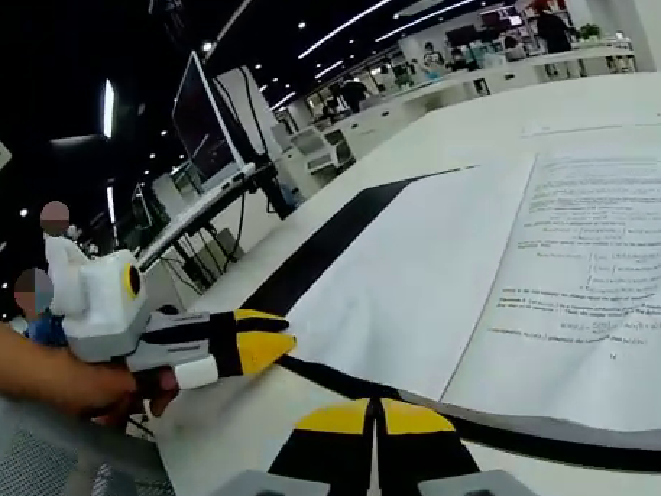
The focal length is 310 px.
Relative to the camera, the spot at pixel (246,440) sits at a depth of 16.9 centimetres.
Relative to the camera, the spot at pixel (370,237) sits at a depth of 32.2 centimetres.
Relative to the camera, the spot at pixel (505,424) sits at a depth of 9.4 centimetres.
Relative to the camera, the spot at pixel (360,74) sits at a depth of 534.2 centimetres.
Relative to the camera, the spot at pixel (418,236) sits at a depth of 26.6 centimetres.
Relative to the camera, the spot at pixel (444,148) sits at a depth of 49.5 centimetres.
